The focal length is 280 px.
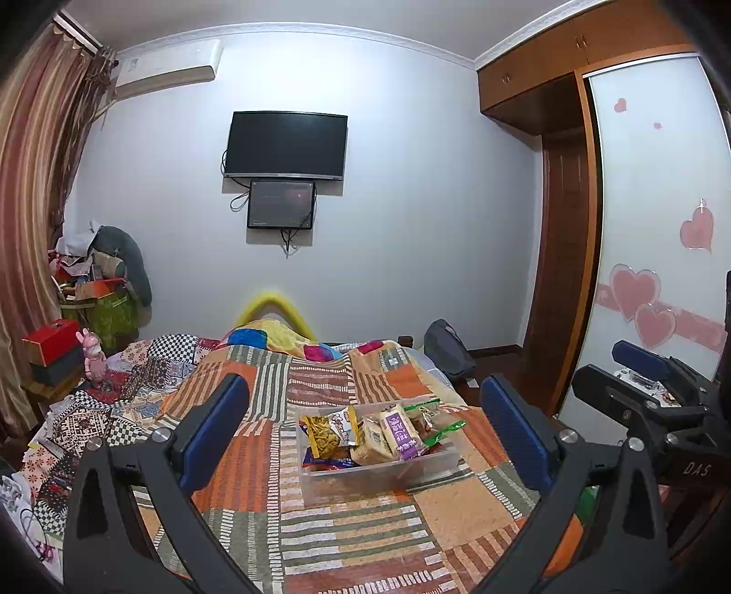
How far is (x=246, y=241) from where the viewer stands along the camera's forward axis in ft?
5.169

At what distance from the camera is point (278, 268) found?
1.668 meters

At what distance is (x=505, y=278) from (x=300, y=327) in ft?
5.443

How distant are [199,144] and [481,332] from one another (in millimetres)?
2502

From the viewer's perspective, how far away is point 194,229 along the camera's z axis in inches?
57.68

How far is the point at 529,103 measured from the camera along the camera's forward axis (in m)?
1.362

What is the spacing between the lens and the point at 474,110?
1.726 metres

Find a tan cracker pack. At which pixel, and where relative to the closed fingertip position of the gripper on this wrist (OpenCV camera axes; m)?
[371,441], offset (0.008, 0.170, 0.227)

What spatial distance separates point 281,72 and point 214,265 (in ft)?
4.406

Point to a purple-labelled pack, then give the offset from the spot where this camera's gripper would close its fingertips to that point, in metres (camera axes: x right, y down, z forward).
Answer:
(402,432), offset (0.054, 0.167, 0.248)

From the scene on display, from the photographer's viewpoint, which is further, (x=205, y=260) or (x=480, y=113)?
(x=480, y=113)

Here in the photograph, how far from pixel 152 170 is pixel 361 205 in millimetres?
1429

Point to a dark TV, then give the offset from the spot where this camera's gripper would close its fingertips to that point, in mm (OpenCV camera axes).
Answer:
[286, 144], offset (-469, -925, 1304)

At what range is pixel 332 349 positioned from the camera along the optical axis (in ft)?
3.566

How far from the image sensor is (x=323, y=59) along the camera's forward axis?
54.46 inches

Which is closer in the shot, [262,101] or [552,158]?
[262,101]

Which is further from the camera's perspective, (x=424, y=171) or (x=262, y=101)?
(x=424, y=171)

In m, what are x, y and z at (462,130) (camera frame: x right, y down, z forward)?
(0.713, -1.224, 1.744)

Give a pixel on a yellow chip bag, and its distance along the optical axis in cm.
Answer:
[327,432], 35.7 cm

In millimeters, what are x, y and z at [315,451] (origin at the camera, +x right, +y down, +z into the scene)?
(-69, 214, 341)

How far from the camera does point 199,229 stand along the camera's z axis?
1476mm

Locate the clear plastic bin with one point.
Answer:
[378, 475]
